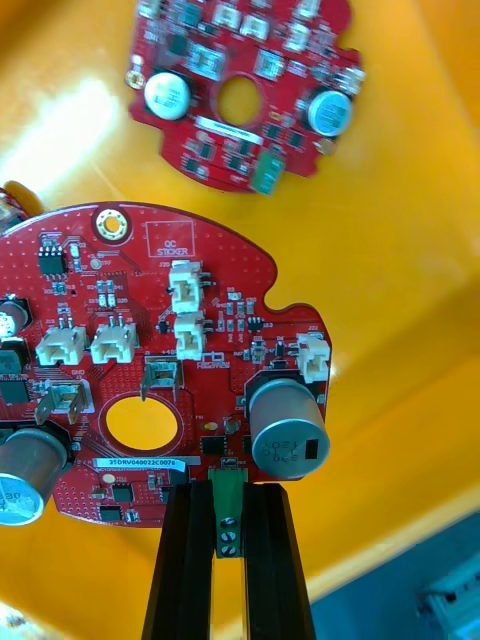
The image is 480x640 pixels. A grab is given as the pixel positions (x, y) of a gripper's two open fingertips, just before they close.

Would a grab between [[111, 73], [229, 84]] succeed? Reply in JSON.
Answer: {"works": true}

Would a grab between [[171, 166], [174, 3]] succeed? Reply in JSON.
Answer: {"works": true}

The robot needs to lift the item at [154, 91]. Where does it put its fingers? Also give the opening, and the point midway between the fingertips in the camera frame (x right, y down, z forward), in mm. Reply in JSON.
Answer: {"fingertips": [[147, 43], [193, 139]], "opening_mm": 38, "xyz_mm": [-24, -86, 156]}

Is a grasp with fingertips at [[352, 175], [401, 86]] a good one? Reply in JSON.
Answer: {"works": false, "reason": "misses"}

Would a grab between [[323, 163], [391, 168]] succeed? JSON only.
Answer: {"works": false, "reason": "misses"}

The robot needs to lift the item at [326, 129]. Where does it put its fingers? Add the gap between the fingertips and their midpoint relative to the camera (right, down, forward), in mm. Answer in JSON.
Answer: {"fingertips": [[303, 154], [346, 59]], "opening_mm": 38, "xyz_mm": [38, -82, 160]}

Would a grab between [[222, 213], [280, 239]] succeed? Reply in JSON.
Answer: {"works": false, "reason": "misses"}

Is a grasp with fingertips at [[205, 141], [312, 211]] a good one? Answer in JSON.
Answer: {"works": true}

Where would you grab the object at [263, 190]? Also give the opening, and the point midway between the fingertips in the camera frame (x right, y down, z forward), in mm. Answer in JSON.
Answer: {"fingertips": [[234, 155], [296, 185]], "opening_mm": 31, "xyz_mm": [16, -62, 173]}

